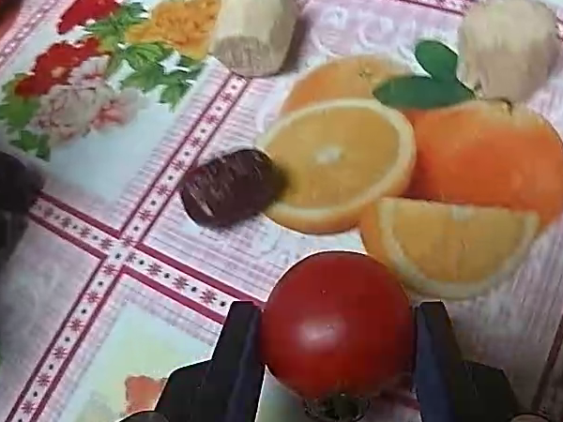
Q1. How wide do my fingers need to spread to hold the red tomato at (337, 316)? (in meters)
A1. 0.030 meters.

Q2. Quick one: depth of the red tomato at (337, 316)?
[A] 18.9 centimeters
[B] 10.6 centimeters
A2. [B]

